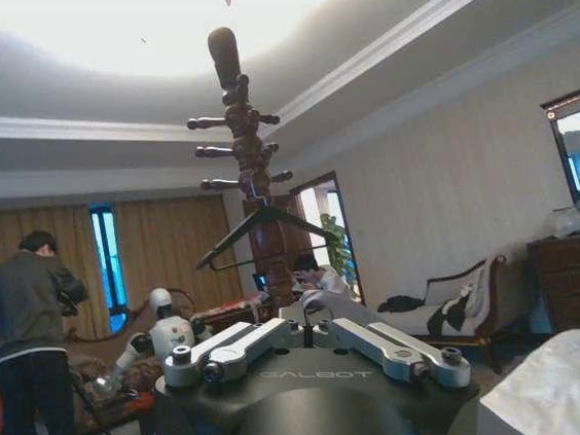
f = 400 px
How far away from the viewer does point (515, 317) sit, in m? Format: JSON
Answer: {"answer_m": 3.07}
From where this photo was taken, how far away is point (537, 179), in m? Format: JSON
Answer: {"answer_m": 3.28}
Going by depth from the camera, is point (162, 100) the nearer one relative to the wooden coat stand seen at (246, 146)? Format: JSON
Answer: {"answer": false}
Depth of point (81, 227) from the viewer, in m? Format: JSON
Answer: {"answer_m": 4.69}
